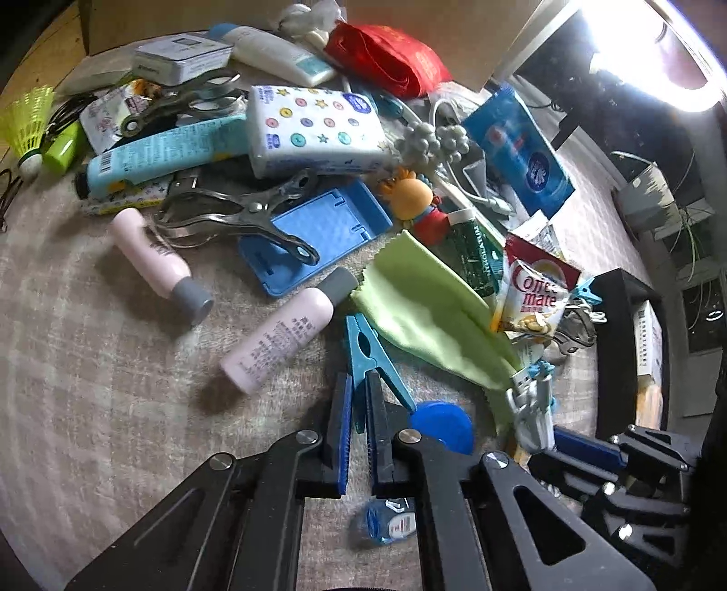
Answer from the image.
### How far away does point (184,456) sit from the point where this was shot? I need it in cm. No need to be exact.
Roughly 9cm.

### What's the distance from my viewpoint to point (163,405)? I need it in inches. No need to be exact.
Roughly 4in.

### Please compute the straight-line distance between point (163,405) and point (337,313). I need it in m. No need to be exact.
Roughly 0.09m.

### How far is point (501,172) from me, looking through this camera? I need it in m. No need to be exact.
Roughly 0.18m.

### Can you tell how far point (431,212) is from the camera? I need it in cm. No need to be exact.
Roughly 14cm.

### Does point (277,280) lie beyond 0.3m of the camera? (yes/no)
No.

